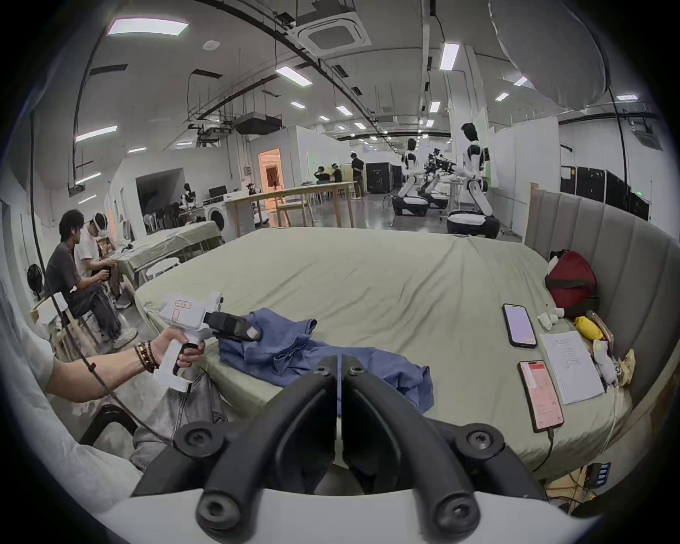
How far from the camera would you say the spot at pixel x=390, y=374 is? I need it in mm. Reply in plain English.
Relative to the camera, the spot at pixel x=390, y=374 sits at a depth of 260mm.
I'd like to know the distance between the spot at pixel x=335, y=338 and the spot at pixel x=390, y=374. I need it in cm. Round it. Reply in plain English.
The vector from the spot at pixel x=335, y=338 to the spot at pixel x=390, y=374 has a length of 19cm.
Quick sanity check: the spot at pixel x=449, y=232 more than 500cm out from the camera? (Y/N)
N.
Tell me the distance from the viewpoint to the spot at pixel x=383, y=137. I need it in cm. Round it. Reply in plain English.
From where the picture was taken, the spot at pixel x=383, y=137 is about 688cm away.
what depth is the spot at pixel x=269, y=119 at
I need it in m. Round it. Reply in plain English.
From the lens, the spot at pixel x=269, y=119 is about 5.42m away.
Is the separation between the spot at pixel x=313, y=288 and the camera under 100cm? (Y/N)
Y.
